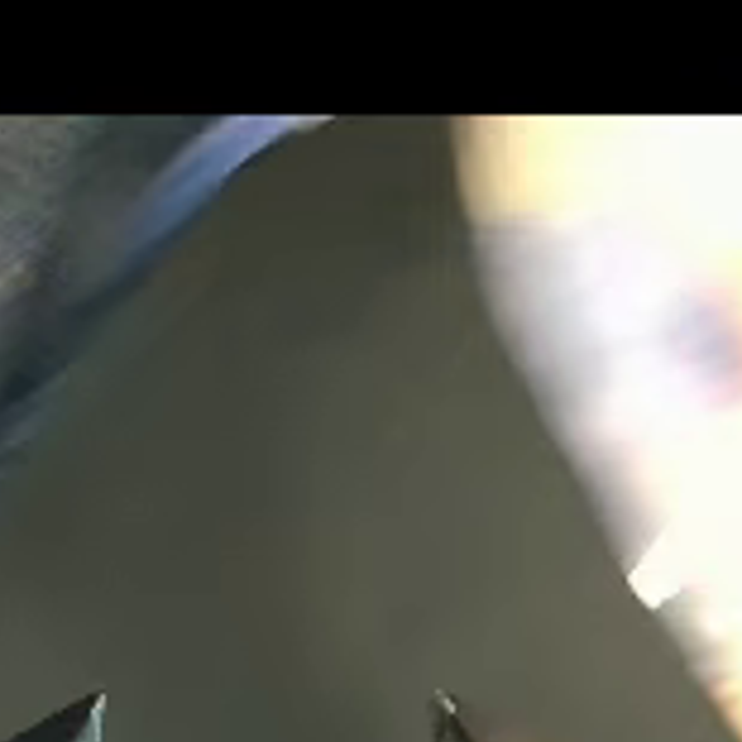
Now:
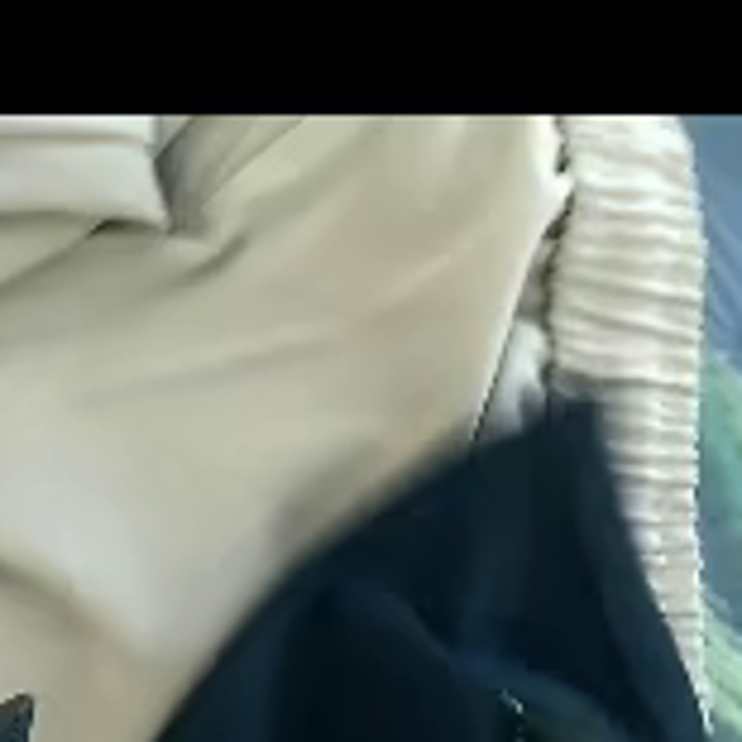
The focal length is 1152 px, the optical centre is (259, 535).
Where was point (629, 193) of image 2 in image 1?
out of view
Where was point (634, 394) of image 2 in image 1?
out of view
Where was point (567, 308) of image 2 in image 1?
out of view
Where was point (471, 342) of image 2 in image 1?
out of view
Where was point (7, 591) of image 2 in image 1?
out of view
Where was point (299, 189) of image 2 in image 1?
out of view
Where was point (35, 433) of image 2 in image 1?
out of view
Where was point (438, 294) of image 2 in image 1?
out of view
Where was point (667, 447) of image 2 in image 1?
out of view
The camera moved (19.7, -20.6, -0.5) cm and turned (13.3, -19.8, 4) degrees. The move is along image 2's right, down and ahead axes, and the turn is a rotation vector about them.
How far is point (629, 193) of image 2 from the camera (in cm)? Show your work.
Match in image 1: out of view, so can't triangulate
Estimated depth ≈ 28.2 cm
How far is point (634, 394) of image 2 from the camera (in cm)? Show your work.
Match in image 1: out of view, so can't triangulate
Estimated depth ≈ 29.2 cm
